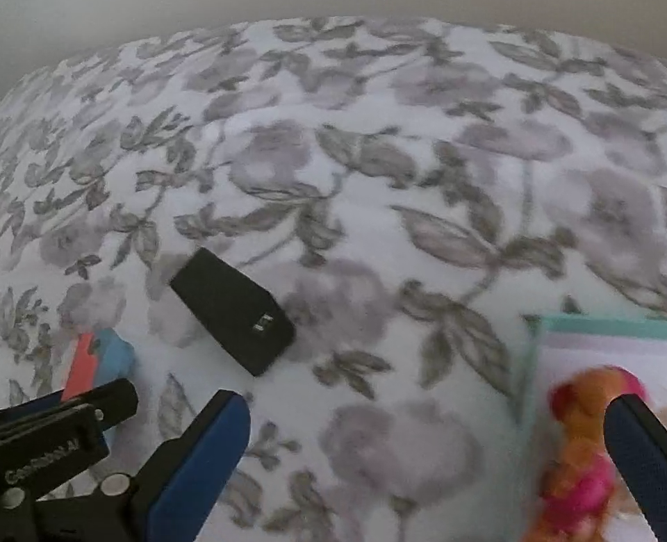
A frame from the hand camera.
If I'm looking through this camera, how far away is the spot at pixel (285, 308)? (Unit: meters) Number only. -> 0.212
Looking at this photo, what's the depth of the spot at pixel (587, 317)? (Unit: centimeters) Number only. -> 14.2
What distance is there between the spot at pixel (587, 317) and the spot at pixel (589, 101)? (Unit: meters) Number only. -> 0.183
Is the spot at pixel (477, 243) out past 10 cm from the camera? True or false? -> true
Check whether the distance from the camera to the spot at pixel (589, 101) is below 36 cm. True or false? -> true
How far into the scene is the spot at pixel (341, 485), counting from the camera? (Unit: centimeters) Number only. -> 16.4
